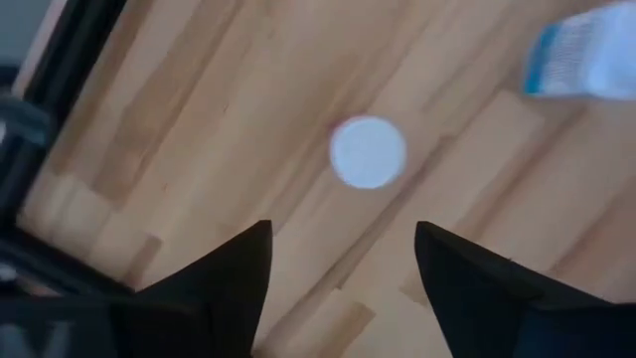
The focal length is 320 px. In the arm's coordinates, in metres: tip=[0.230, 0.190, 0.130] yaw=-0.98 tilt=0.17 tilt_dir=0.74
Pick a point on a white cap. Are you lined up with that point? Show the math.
White cap: at (368, 149)
Going straight down, the gripper lands at: (338, 173)
Error right in the picture ≈ 0.013 m
Error up in the picture ≈ 0.025 m
Picture right, in the arm's axes = (cos(yaw), sin(yaw)) = (cos(-0.98), sin(-0.98)) = (0.557, -0.830)
Picture up, in the arm's axes = (-sin(yaw), cos(yaw)) = (0.830, 0.557)
Move = error right × picture right + error up × picture up = 0.013 × (0.557, -0.830) + 0.025 × (0.830, 0.557) = (0.028, 0.003) m
Goal = tip + move = (0.230, 0.190) + (0.028, 0.003) = (0.258, 0.193) m
Distance to move = √(0.028² + 0.003²) = 0.028 m
Lined up (within 0.02 m)? 0.028 ≥ 0.02, so no
